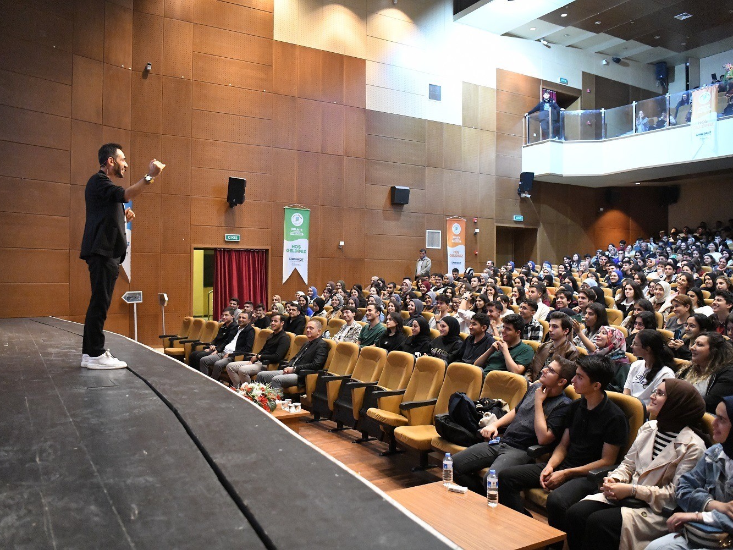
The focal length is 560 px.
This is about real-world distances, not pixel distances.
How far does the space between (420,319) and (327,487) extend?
13.3ft

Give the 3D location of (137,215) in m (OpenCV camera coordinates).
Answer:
(-3.98, -1.03, 9.62)

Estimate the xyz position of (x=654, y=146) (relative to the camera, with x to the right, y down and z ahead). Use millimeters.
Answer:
(6618, -2950, 12824)

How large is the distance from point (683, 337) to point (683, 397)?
2198 mm

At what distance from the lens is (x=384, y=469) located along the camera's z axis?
393 cm

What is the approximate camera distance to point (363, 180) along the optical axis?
1203 centimetres

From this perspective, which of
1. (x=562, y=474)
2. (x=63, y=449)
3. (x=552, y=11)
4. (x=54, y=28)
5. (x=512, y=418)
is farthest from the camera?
(x=552, y=11)

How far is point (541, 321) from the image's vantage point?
5.48m

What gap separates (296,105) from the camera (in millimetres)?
11146

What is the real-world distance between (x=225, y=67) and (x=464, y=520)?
388 inches

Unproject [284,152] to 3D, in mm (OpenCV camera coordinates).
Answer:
(-1627, -2428, 11019)

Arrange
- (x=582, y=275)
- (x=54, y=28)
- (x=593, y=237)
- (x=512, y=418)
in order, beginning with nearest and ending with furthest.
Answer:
1. (x=512, y=418)
2. (x=54, y=28)
3. (x=582, y=275)
4. (x=593, y=237)

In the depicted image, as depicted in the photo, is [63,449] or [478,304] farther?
[478,304]

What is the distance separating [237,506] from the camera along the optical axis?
120cm

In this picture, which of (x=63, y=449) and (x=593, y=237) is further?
(x=593, y=237)

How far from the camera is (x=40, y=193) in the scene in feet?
26.7

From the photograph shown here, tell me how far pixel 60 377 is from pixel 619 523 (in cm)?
244

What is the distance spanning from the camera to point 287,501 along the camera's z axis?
3.97ft

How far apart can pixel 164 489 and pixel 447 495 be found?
171 centimetres

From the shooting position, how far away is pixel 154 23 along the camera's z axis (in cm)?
961

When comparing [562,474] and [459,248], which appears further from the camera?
[459,248]

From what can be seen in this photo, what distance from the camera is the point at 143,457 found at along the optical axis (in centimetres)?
146

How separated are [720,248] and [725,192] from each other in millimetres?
5339
